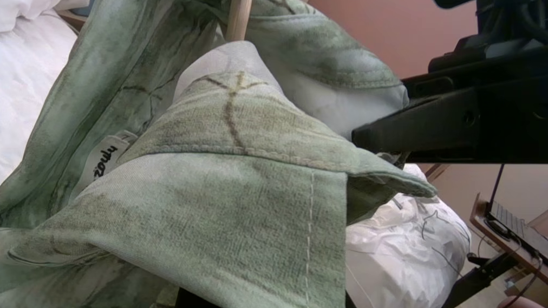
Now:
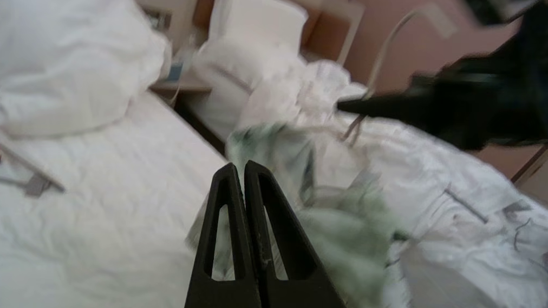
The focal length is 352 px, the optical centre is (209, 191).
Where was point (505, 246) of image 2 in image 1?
[414, 233]
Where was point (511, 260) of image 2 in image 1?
[418, 246]
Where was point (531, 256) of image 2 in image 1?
[434, 245]
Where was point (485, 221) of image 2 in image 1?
[400, 208]
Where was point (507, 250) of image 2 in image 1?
[415, 237]
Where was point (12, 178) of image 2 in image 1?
out of view
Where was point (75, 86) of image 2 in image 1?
out of view
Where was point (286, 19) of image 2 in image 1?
out of view
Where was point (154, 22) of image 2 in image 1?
out of view
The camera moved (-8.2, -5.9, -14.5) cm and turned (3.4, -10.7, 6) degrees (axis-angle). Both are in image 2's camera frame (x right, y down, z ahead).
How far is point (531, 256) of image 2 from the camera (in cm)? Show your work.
Match in image 1: (434, 245)
Lens distortion: too large to triangulate
Depth: about 111.3 cm
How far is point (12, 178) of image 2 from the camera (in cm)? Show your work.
Match in image 1: out of view, so can't triangulate
Depth: about 72.6 cm
